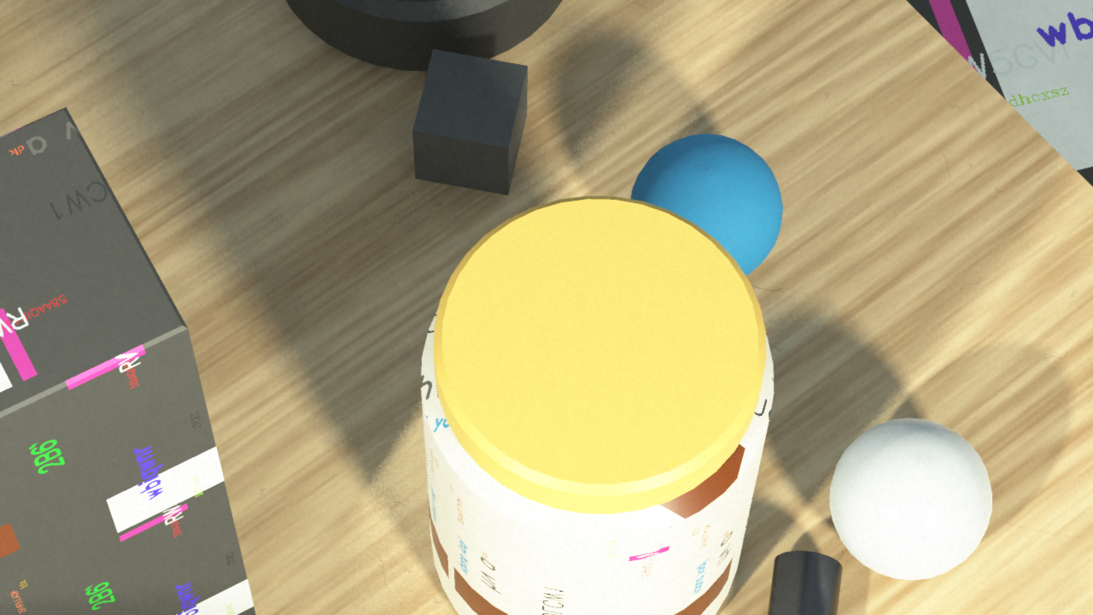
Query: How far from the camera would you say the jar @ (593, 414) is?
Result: 61.4 centimetres
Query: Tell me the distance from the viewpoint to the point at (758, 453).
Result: 64.1 centimetres
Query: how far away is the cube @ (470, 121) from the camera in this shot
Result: 75.9 centimetres
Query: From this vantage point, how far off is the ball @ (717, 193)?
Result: 73.4 centimetres
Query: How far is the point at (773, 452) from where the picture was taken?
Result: 74.5 centimetres
